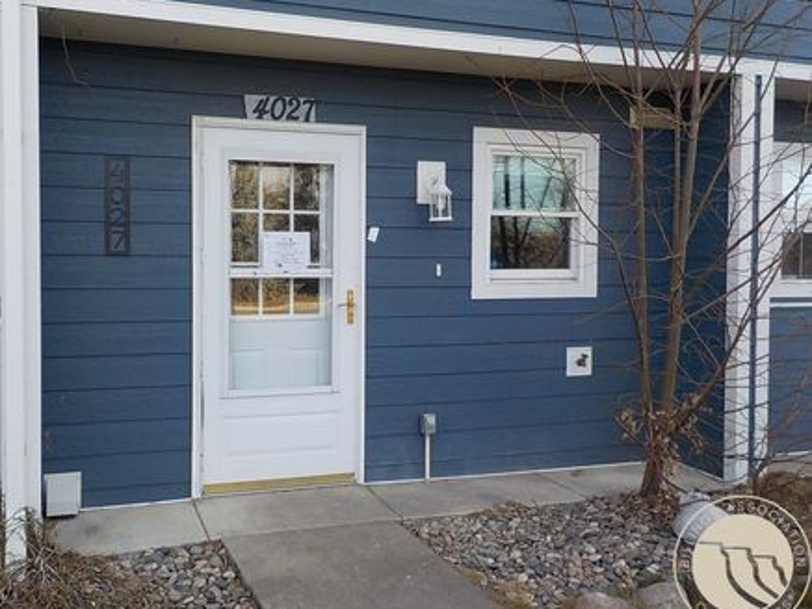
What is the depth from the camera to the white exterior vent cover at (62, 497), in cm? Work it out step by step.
Opposite edges: (62, 472), (62, 517)
True span across the line of sight ≈ 23.5 cm
Span in pixels = 517 - 472 = 45 px
Focal length ≈ 800 px
Depth = focal length × true span / span in pixels = 800 × 23.5 / 45 = 417.8 cm
